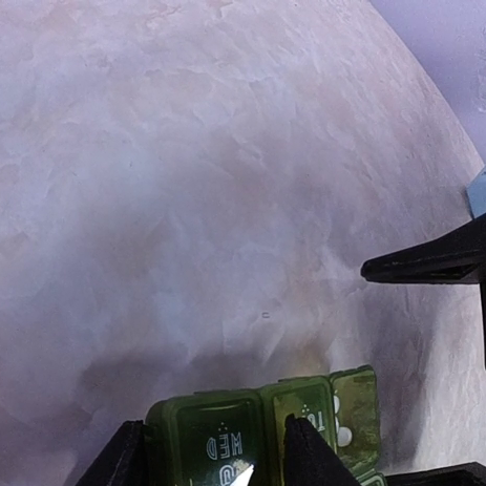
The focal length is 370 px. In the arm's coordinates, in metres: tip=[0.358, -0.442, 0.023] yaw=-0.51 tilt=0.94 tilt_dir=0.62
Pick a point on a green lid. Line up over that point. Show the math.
Green lid: pixel (354, 387)
Where the gripper would land: (214, 435)
Offset right in the picture: about 0.053 m
Offset up in the picture: about 0.010 m
Picture right, in the arm's axes = (cos(yaw), sin(yaw)) = (cos(-0.51), sin(-0.51)) = (0.873, -0.488)
Picture up, in the arm's axes = (-sin(yaw), cos(yaw)) = (0.488, 0.873)
Move = offset right * picture right + offset up * picture up = 0.053 * (0.873, -0.488) + 0.010 * (0.488, 0.873) = (0.051, -0.017) m
Goal = tip + move = (0.358, -0.442) + (0.051, -0.017) = (0.409, -0.459) m
Distance to move = sqrt(0.051^2 + (-0.017)^2) = 0.054 m
Lined up before the move (within 0.02 m)? 0.054 >= 0.02, so no
